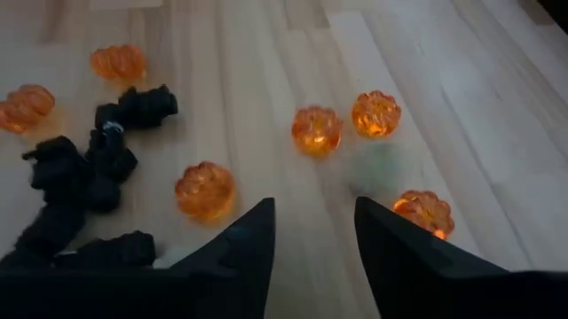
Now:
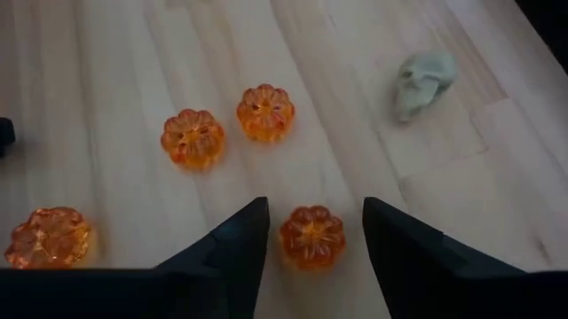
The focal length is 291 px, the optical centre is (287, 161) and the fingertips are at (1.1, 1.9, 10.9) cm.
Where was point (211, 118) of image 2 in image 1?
[334, 114]
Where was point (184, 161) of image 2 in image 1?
[309, 146]
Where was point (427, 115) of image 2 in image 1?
[510, 130]
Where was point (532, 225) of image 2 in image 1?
out of view
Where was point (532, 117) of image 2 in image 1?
out of view
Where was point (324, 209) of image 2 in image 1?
[434, 196]
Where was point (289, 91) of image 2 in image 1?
[395, 98]
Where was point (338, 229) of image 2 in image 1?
[447, 215]
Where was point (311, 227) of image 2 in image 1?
[424, 209]
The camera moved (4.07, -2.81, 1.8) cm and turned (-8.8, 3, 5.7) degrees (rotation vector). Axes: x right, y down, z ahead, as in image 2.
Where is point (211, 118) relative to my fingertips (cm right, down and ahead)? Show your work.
In image 1: (334, 114)
Lens distortion: small
Without the rotation = (334, 114) rotated by (8.8, -3, -5.7) degrees = (313, 63)
Disparity in x = 313 - 211 = 102 px
Pixels from centre = 313 - 287 = 26 px
Depth = (focal length · move right - pixels from centre · move ahead) / disparity = (291 · 4.07 - 26 · 1.8) / 102 = (1184.37 - 46.8) / 102 = 1137.57 / 102 = 11.2 cm
Right of the camera = (x - centre x) · depth / focal length = (211 - 287) · 11.2 / 291 = -2.9 cm
Down from the camera = (y - centre y) · depth / focal length = (118 - 161) · 11.2 / 291 = -1.7 cm
From the fingertips = (right, down, depth) - fingertips = (-2.9, -1.7, 11.2) - (1.1, 1.9, 10.9) = (-4.0, -3.6, 0.3) cm
Between the fingers? no
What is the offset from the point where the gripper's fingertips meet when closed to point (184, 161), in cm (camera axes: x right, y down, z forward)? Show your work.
In image 1: (309, 146)
Lens distortion: small
Without the rotation = (309, 146) rotated by (8.8, -3, -5.7) degrees = (290, 99)
Disparity in x = 290 - 184 = 106 px
Pixels from centre = 290 - 287 = 3 px
Depth = (focal length · move right - pixels from centre · move ahead) / disparity = (291 · 4.07 - 3 · 1.8) / 106 = (1184.37 - 5.4) / 106 = 1178.97 / 106 = 11.1 cm
Right of the camera = (x - centre x) · depth / focal length = (184 - 287) · 11.1 / 291 = -3.9 cm
Down from the camera = (y - centre y) · depth / focal length = (161 - 161) · 11.1 / 291 = 0.0 cm
From the fingertips = (right, down, depth) - fingertips = (-3.9, 0.0, 11.1) - (1.1, 1.9, 10.9) = (-5.0, -1.9, 0.2) cm
Between the fingers? maybe
